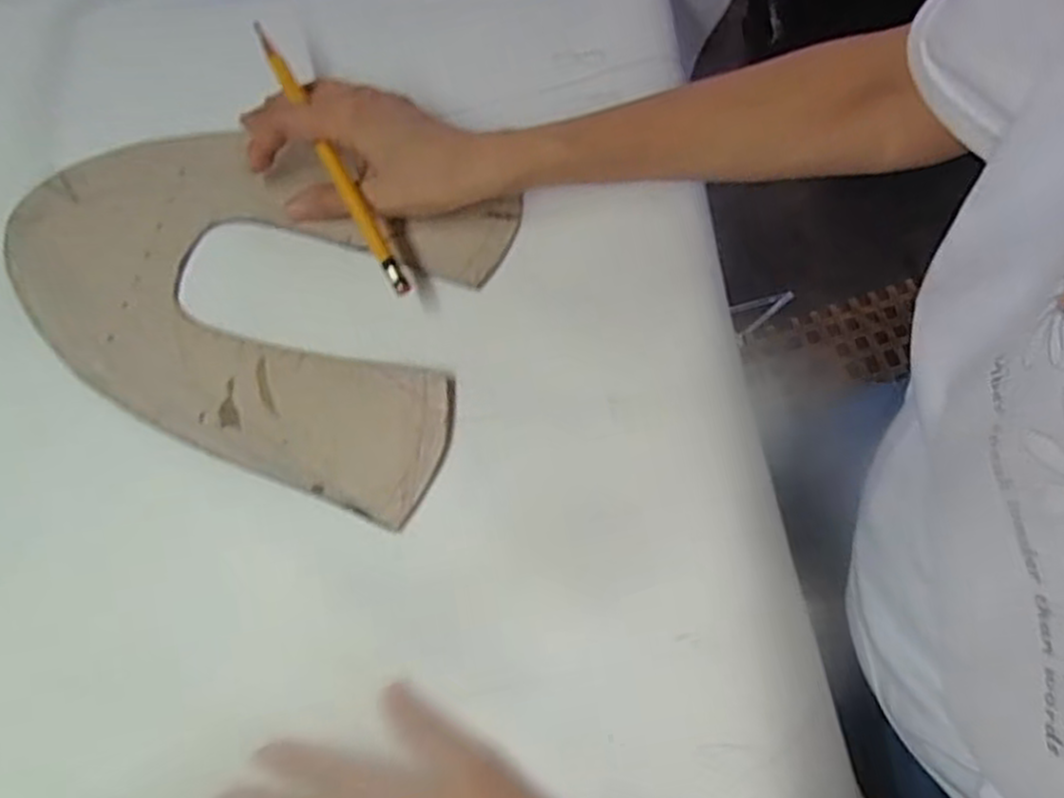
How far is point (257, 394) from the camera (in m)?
0.423
